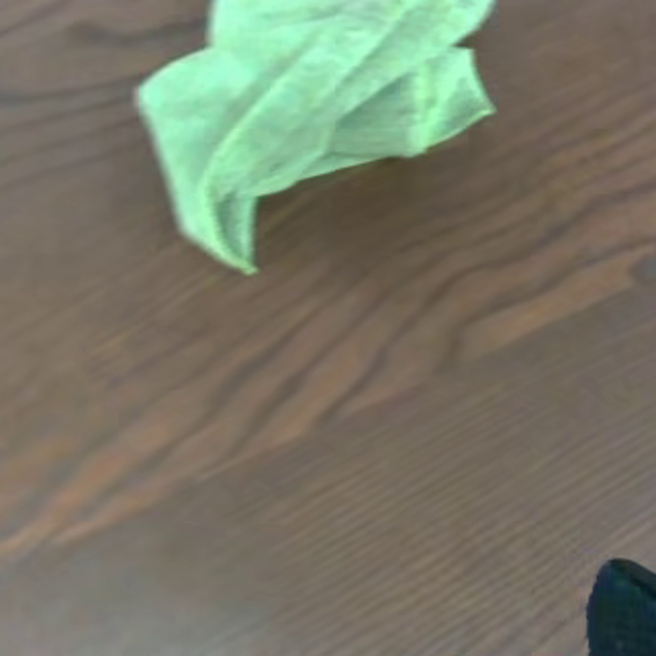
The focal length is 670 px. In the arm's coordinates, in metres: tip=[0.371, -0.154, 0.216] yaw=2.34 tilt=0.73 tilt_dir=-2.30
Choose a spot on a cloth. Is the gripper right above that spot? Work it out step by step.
Cloth: pixel (311, 101)
Where the gripper would land: (297, 580)
Gap right in the image ~ 0.011 m
Gap up in the image ~ 0.224 m
Image right, in the arm's axes = (cos(yaw), sin(yaw)) = (cos(2.34), sin(2.34)) = (-0.696, 0.718)
Image up, in the arm's axes = (-sin(yaw), cos(yaw)) = (-0.718, -0.696)
Move = gap right * image right + gap up * image up = 0.011 * (-0.696, 0.718) + 0.224 * (-0.718, -0.696) = (-0.168, -0.148) m
Target = tip + move = (0.371, -0.154) + (-0.168, -0.148) = (0.203, -0.302) m
Length of the move = sqrt((-0.168)**2 + (-0.148)**2) = 0.224 m
Lined up (within 0.02 m)? 0.224 >= 0.02, so no
